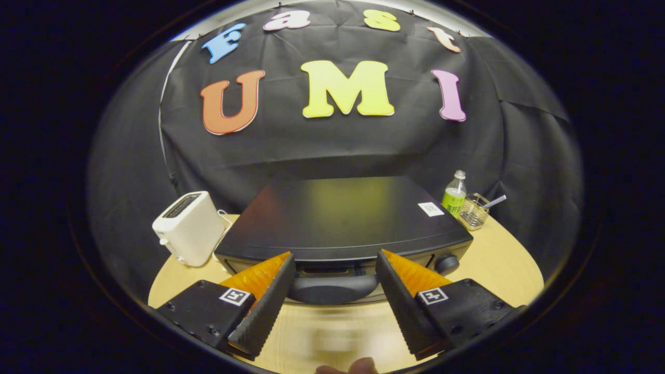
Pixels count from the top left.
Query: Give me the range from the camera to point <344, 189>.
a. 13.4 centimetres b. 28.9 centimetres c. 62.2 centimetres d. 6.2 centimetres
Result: b
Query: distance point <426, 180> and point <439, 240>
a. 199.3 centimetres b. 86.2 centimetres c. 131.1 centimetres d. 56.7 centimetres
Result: d
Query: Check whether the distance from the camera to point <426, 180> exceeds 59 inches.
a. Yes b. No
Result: b
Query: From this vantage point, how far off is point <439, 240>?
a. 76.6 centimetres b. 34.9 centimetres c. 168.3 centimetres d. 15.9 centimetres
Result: d
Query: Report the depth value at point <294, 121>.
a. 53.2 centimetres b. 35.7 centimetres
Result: a
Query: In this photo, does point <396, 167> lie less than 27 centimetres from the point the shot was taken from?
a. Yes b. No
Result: b
